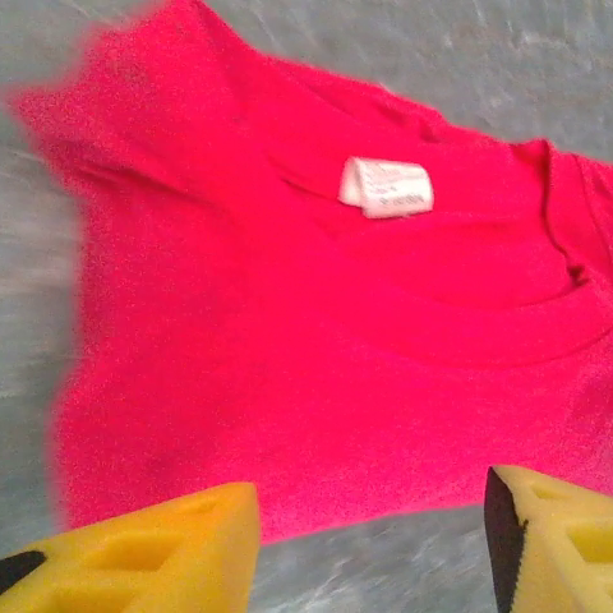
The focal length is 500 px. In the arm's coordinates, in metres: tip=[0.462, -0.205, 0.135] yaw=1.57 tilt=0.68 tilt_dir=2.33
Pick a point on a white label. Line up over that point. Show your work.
White label: at (386, 188)
Going straight down, the gripper lands at: (259, 421)
Offset right in the image ≈ 0.045 m
Offset up in the image ≈ 0.076 m
Image right, in the arm's axes = (cos(yaw), sin(yaw)) = (cos(1.57), sin(1.57)) = (0.001, 1.000)
Image up, in the arm's axes = (-sin(yaw), cos(yaw)) = (-1.000, 0.001)
Move = offset right * image right + offset up * image up = 0.045 * (0.001, 1.000) + 0.076 * (-1.000, 0.001) = (-0.076, 0.045) m
Target = tip + move = (0.462, -0.205) + (-0.076, 0.045) = (0.386, -0.160) m
Length of the move = sqrt((-0.076)^2 + 0.045^2) = 0.088 m
Lined up before the move (within 0.02 m)? 0.088 >= 0.02, so no
